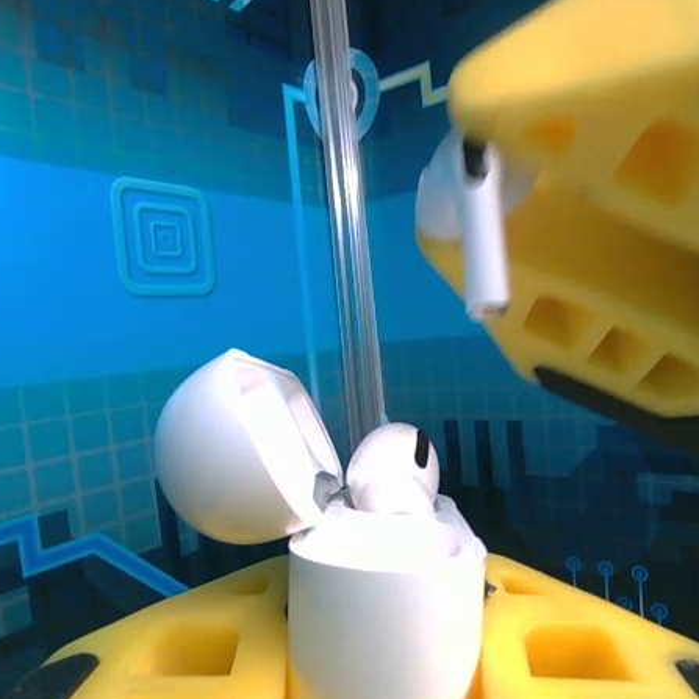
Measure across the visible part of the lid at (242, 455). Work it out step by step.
Physical size ≈ 1.9 cm
Edges: (202, 368), (280, 537)
Apparent size = √((280 - 202)² + (537 - 368)²) = 186 px
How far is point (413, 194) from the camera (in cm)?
78.0
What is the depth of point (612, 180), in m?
0.080
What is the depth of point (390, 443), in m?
0.086
